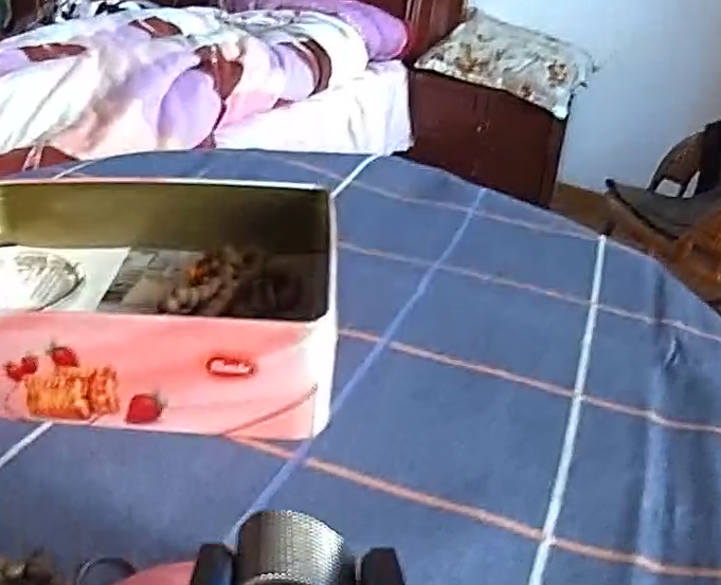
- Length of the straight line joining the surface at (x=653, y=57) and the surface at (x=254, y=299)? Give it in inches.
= 90.0
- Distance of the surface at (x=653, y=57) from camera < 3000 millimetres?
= Yes.
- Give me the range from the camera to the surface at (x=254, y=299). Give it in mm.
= 287
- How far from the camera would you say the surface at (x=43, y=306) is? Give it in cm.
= 29.9
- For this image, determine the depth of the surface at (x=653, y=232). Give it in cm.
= 108.3
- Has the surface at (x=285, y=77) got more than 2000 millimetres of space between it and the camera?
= No.
